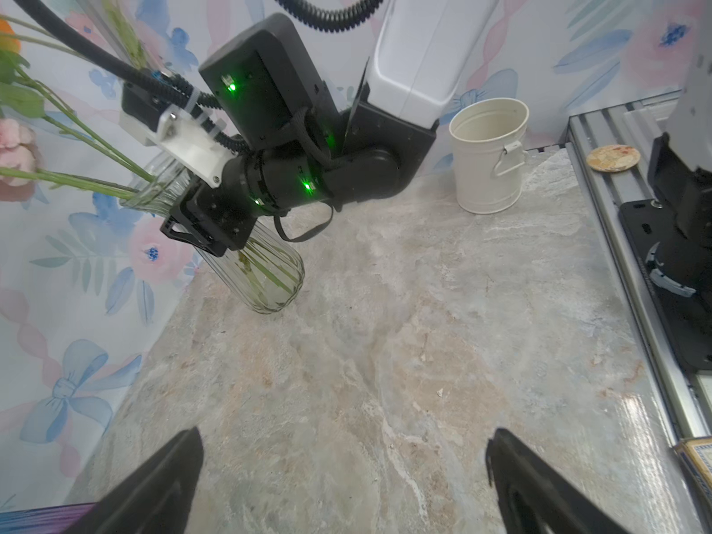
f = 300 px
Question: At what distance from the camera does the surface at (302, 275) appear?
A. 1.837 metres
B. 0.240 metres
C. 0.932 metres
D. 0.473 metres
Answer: D. 0.473 metres

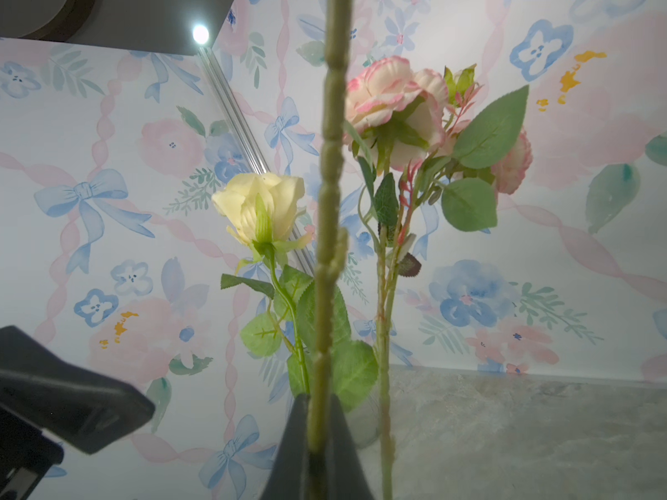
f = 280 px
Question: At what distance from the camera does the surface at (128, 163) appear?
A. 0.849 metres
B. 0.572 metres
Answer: B. 0.572 metres

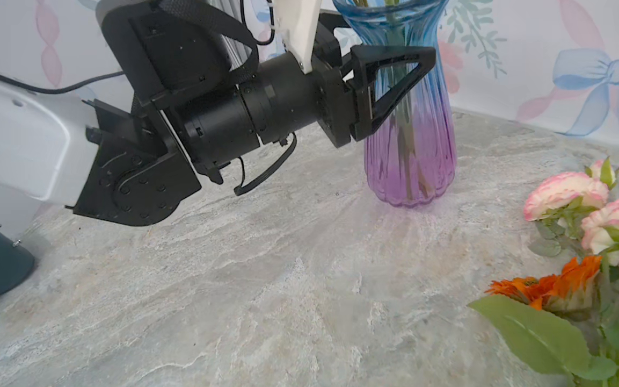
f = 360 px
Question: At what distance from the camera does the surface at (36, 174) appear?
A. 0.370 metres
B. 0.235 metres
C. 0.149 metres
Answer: B. 0.235 metres

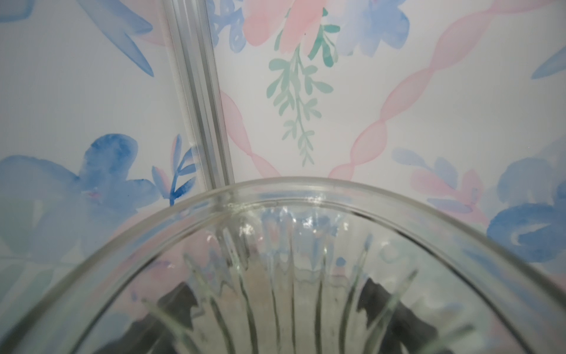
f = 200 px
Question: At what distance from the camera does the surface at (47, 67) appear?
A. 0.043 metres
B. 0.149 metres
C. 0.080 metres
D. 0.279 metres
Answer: B. 0.149 metres

